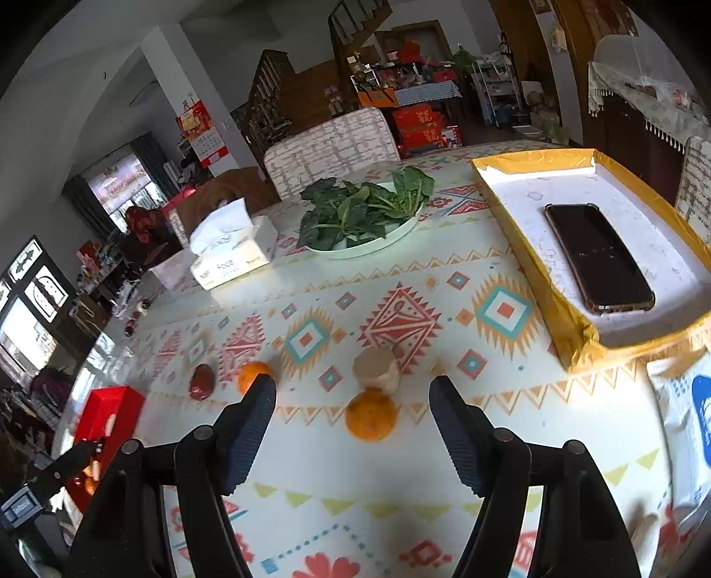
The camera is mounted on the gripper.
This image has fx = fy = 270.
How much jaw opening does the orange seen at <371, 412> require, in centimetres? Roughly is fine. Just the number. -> 3
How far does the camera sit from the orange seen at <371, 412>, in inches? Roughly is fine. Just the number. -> 6
